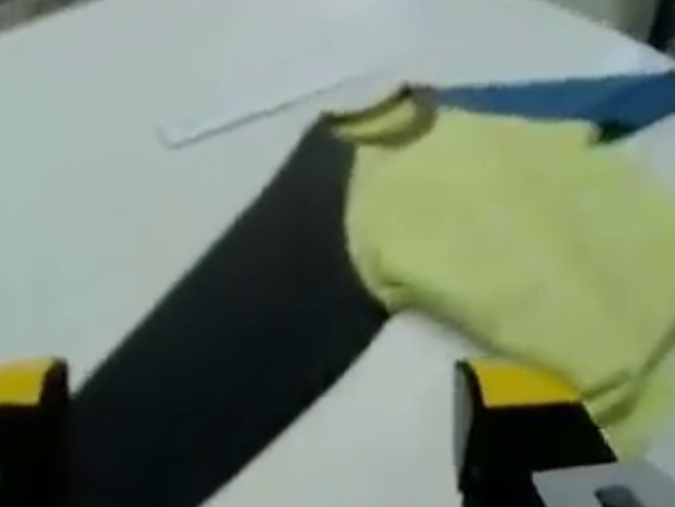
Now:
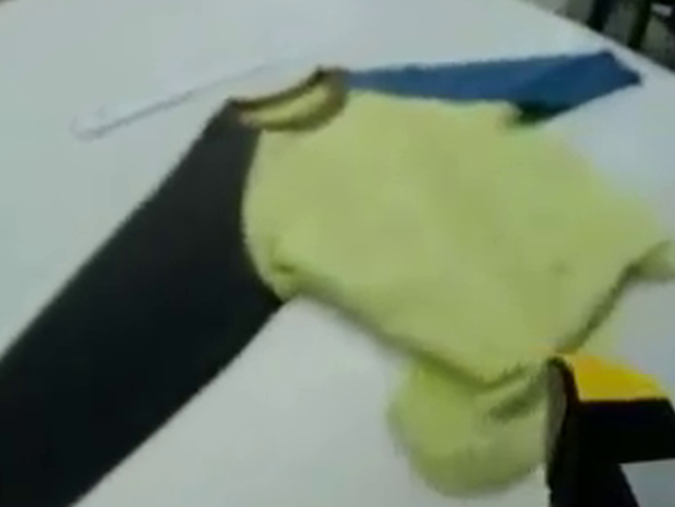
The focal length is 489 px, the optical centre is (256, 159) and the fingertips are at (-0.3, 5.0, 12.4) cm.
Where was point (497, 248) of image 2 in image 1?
[588, 264]
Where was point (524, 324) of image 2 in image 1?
[620, 337]
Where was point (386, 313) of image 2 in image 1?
[491, 326]
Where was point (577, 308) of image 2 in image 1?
[661, 322]
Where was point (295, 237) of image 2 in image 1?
[397, 250]
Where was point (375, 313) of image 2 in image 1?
[480, 326]
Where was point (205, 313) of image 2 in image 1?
[313, 324]
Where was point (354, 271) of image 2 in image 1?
[459, 285]
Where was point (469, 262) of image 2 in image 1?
[565, 277]
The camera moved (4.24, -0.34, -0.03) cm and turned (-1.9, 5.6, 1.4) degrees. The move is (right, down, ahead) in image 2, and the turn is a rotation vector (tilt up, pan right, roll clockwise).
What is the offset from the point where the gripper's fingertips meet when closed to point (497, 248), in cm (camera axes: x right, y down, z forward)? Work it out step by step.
Same point in image 1: (588, 264)
Lens distortion: too large to triangulate
Depth: about 31.9 cm
Right of the camera: about 17.4 cm
Down from the camera: about 6.5 cm
Offset = (right, down, depth) - fingertips = (17.4, 6.5, 31.9) - (-0.3, 5.0, 12.4) = (17.7, 1.5, 19.5) cm
If I closed now, would that point be between the fingertips? no
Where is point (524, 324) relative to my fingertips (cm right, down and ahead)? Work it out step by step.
Same point in image 1: (620, 337)
Lens distortion: too large to triangulate
Depth: about 25.0 cm
Right of the camera: about 16.1 cm
Down from the camera: about 10.0 cm
Offset = (right, down, depth) - fingertips = (16.1, 10.0, 25.0) - (-0.3, 5.0, 12.4) = (16.4, 5.0, 12.6) cm
If I closed now, would that point be between the fingertips? no
